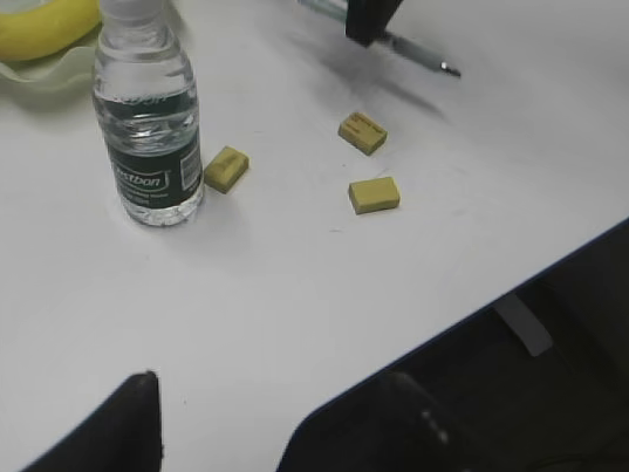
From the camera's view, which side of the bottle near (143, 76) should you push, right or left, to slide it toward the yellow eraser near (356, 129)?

left

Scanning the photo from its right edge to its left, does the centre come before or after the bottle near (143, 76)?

before

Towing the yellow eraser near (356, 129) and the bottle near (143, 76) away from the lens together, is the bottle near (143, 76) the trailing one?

yes

